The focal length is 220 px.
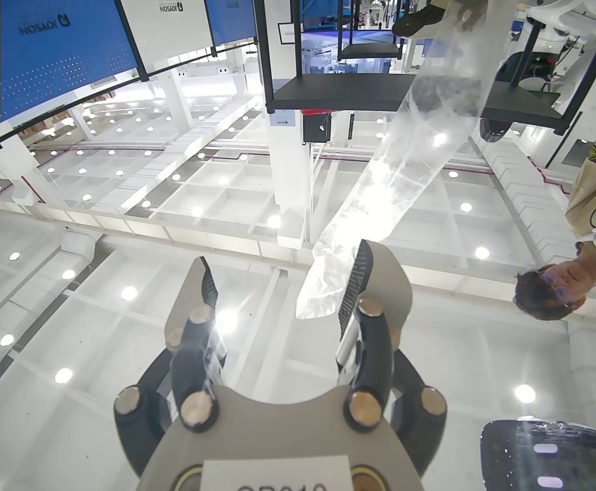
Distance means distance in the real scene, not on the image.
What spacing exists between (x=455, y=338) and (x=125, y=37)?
5088 millimetres

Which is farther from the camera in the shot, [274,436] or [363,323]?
[363,323]

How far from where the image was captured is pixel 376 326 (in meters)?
0.078

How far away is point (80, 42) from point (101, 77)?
0.874ft

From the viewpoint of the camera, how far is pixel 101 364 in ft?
10.900

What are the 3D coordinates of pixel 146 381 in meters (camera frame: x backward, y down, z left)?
(-0.072, 0.043, 0.046)

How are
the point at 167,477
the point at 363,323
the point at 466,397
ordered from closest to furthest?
the point at 167,477, the point at 363,323, the point at 466,397

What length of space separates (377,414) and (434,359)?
3844mm

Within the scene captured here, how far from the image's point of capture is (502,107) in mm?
502

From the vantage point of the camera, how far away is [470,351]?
118.96 inches

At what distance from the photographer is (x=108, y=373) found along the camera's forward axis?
3260mm

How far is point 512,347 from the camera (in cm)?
299.6

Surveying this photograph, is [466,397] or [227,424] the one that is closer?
[227,424]

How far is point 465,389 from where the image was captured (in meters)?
2.794

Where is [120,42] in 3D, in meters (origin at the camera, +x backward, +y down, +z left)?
(-1.698, -1.747, 1.426)

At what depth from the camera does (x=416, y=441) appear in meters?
0.061

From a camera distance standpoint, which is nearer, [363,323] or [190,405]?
[190,405]

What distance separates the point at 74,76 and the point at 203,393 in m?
2.521

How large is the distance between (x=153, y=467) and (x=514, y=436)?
603 mm

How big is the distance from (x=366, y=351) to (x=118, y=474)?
467.3 cm

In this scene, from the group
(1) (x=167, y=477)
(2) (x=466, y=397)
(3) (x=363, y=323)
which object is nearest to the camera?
(1) (x=167, y=477)

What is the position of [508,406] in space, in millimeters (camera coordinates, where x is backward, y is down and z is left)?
(-2640, 2031, -2824)

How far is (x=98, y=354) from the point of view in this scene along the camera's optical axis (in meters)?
3.389
